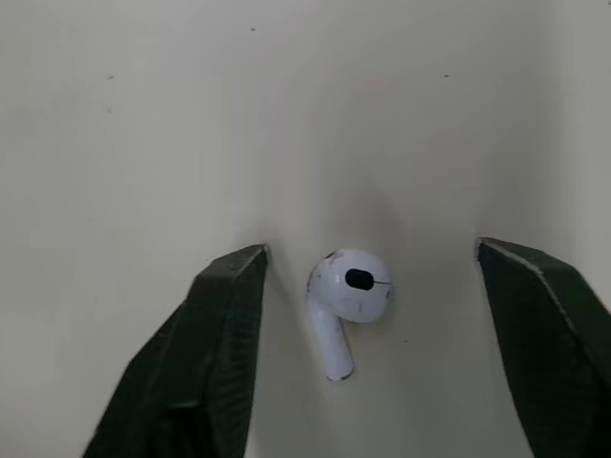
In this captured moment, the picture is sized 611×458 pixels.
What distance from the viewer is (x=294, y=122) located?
96 millimetres

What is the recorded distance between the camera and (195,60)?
9.4cm

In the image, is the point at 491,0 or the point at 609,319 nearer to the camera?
the point at 609,319

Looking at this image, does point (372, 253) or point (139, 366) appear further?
point (372, 253)

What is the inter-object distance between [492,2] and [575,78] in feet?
0.079

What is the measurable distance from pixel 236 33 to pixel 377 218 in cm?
4.8

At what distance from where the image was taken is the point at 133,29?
0.093 m

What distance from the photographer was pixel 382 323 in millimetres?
104

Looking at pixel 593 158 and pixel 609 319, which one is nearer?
pixel 609 319

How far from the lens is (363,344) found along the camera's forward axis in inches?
4.16

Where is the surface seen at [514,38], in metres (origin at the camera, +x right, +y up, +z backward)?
(0.043, 0.039, -0.091)

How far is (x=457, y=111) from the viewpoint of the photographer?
95mm

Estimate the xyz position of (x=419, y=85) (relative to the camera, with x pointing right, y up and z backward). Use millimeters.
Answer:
(24, 30, -94)

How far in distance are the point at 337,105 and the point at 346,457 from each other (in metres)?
0.082

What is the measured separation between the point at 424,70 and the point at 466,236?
37mm

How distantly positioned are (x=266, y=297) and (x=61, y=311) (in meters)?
0.046

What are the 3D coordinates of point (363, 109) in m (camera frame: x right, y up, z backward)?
(0.012, 0.025, -0.095)

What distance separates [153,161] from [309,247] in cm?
3.8

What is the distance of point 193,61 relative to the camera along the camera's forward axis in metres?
0.094

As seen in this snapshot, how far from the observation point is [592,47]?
0.301 ft

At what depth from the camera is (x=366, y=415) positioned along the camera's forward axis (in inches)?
4.31
